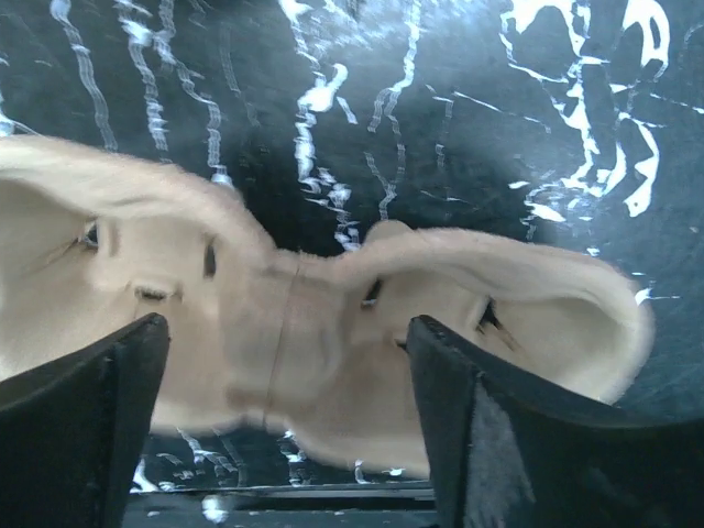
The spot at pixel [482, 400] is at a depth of 9.7 centimeters.
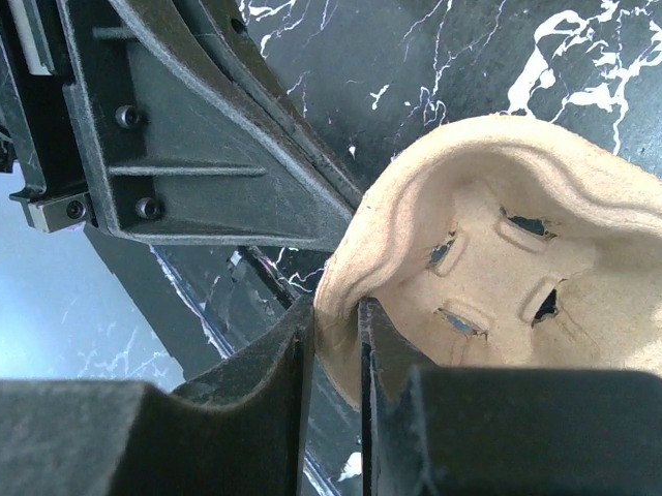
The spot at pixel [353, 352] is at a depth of 14.5 centimeters.
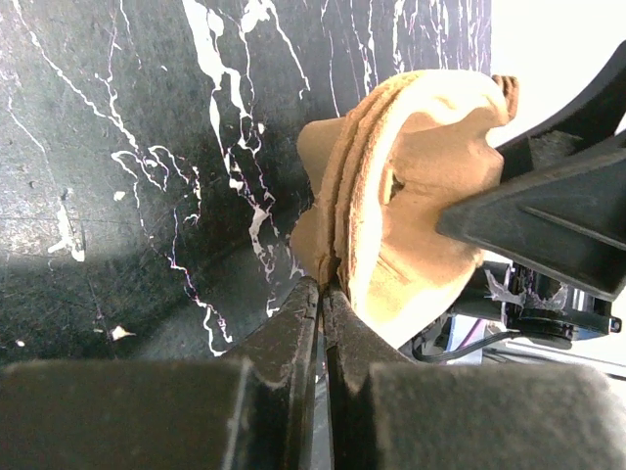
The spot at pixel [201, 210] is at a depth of 15.8 centimeters.
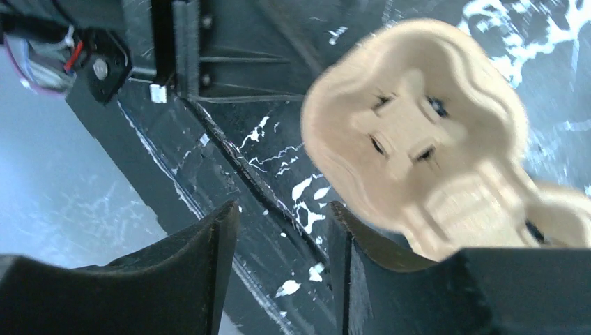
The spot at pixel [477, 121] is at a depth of 16.2 centimeters.
